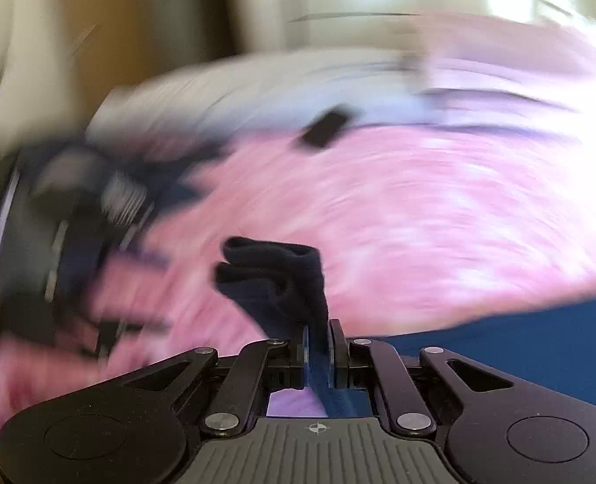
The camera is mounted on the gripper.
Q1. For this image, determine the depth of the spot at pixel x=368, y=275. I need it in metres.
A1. around 0.375 metres

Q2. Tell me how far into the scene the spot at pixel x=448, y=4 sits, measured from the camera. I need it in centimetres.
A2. around 149.8 centimetres

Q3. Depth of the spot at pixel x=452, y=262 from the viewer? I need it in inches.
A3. around 14.7 inches

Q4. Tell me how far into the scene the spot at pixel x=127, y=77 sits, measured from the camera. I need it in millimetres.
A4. around 1685 millimetres

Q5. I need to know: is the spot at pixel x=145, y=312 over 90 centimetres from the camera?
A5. no

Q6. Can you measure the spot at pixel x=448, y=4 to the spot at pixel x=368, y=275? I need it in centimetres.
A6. around 213.0 centimetres

